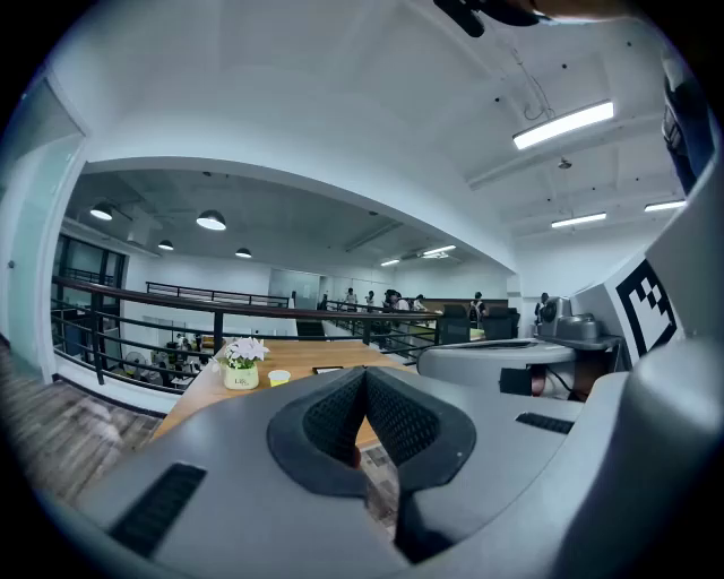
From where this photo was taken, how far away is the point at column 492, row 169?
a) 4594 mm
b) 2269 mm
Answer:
b) 2269 mm
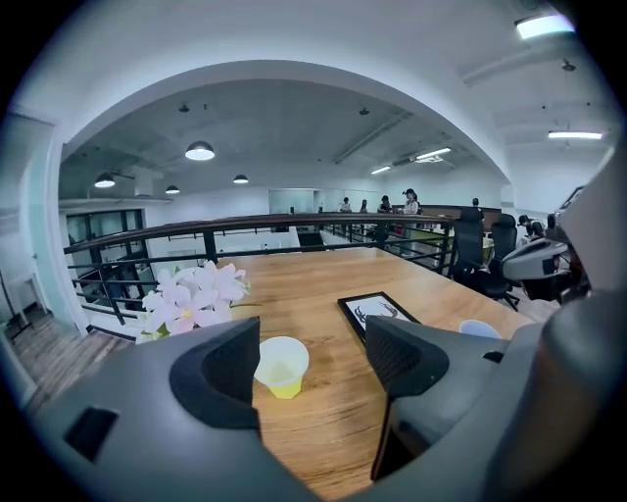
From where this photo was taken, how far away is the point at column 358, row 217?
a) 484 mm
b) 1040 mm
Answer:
b) 1040 mm
